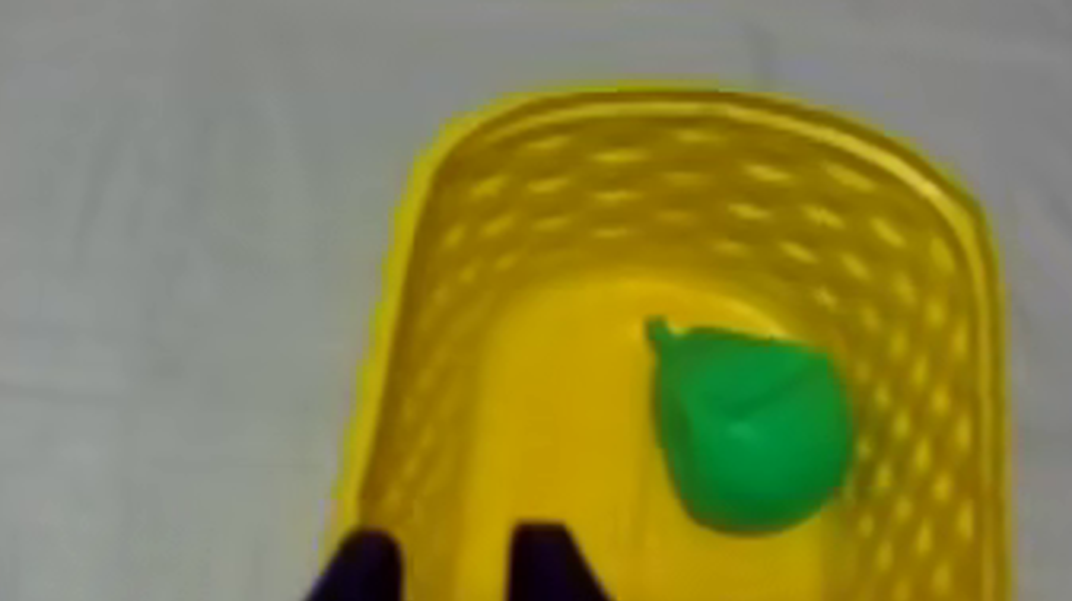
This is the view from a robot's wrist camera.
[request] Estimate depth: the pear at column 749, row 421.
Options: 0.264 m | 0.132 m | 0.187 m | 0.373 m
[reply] 0.373 m
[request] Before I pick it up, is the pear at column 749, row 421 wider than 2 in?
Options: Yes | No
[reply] Yes
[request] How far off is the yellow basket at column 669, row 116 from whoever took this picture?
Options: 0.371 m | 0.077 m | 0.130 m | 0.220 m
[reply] 0.371 m
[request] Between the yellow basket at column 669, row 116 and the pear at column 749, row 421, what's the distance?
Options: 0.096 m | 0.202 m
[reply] 0.096 m
